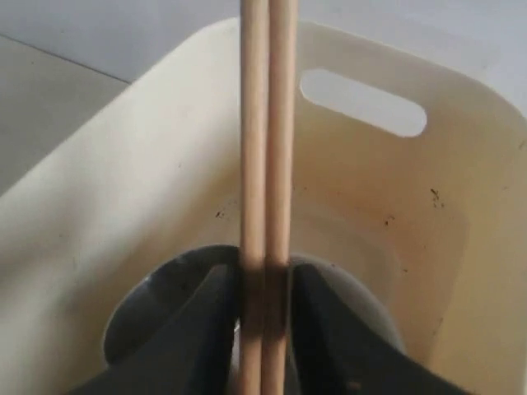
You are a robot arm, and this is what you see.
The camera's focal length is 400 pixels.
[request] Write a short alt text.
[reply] Two long brown rods stand out in front of a cream bin with rounded dark and white items inside.
[request] Need the left-right offset of the bin seen at (460, 248) wrt the fingertips. Give it in millimeters. No need to be exact.
[reply] right by 103 mm
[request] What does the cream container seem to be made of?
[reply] Plastic
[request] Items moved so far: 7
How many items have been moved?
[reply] 7 items
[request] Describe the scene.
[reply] A cream-coloured bin with a slot-shaped handle hole sits on a pale surface. Inside it are a dark rounded item and a white one, and there are a few dark specks on the bin. Two long brown rods run side by side down the middle of the view, with blurry dark shapes near the bottom.
[request] Give me the depth of the bin seen at (460, 248). Give it in millimeters. No need to be exact.
[reply] 213 mm
